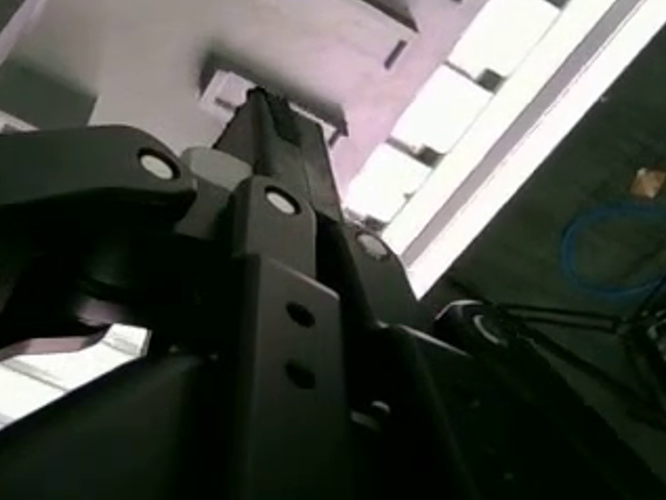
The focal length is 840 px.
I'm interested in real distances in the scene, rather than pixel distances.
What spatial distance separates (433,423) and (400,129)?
0.848 feet

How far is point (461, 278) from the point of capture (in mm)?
1416

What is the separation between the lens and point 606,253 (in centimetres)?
141.4

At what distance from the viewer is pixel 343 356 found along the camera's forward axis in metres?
0.096

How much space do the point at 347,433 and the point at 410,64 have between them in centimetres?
25.1

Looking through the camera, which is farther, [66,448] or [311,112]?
[311,112]

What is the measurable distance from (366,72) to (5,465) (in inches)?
10.53

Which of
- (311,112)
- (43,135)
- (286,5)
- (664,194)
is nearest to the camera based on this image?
(43,135)

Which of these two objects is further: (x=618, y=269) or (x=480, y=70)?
(x=618, y=269)

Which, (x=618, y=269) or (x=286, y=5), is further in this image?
(x=618, y=269)

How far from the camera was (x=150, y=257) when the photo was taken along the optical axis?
11.3cm

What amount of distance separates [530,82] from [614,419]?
139.9 centimetres

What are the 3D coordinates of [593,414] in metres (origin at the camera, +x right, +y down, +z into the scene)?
(0.035, 0.022, 0.122)

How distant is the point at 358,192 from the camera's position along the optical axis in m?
0.358

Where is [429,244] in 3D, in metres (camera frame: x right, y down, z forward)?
(0.041, -0.003, 0.377)

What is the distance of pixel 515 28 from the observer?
320 mm

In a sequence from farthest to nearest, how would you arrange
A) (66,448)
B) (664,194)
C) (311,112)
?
(664,194)
(311,112)
(66,448)

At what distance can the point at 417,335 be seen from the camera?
0.358 ft

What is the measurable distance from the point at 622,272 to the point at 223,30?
124.6 centimetres

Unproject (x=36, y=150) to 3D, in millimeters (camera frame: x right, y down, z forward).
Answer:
(-38, -13, 104)

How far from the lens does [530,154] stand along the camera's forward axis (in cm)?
35.3

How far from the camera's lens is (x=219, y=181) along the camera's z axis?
0.134m
